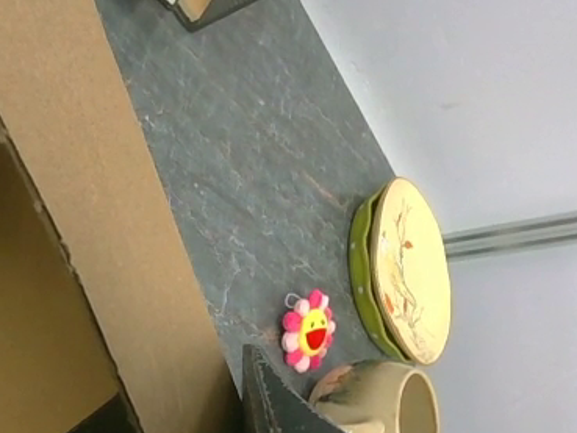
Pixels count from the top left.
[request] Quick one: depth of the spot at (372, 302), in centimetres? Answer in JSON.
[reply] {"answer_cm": 60.5}
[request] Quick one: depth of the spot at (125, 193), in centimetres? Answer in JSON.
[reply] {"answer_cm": 10.9}
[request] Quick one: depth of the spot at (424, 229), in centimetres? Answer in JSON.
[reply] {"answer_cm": 74.4}
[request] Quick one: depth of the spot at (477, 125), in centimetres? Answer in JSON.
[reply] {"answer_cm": 74.4}
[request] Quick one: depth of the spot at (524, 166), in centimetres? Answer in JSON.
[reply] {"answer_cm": 76.9}
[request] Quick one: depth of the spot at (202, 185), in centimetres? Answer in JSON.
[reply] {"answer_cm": 44.8}
